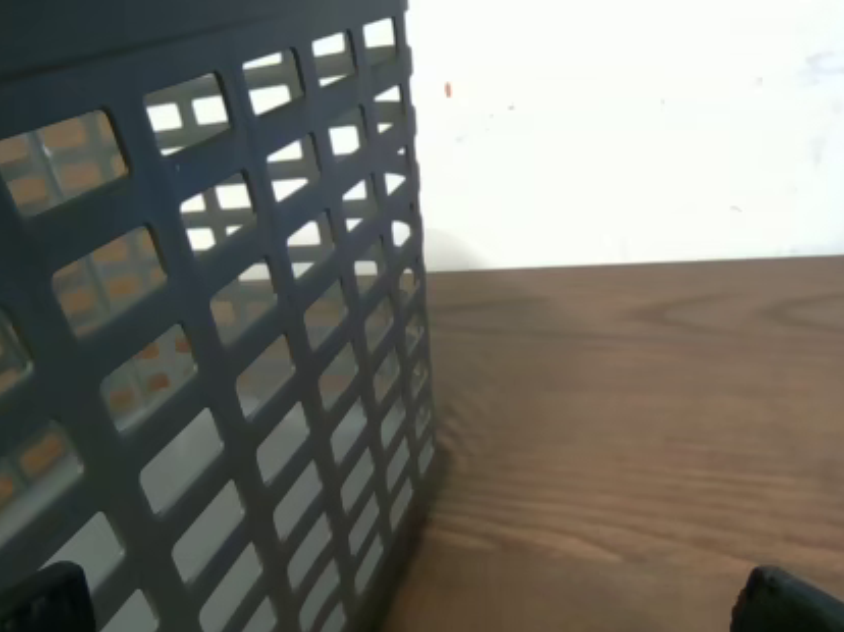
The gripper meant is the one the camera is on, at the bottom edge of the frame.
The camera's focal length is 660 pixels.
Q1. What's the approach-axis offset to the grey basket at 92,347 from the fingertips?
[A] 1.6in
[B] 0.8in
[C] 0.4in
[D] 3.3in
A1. A

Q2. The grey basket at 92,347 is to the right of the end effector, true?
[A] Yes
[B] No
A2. B

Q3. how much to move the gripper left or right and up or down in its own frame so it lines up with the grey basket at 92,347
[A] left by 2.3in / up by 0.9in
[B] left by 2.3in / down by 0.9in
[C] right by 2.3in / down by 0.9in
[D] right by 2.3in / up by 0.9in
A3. A

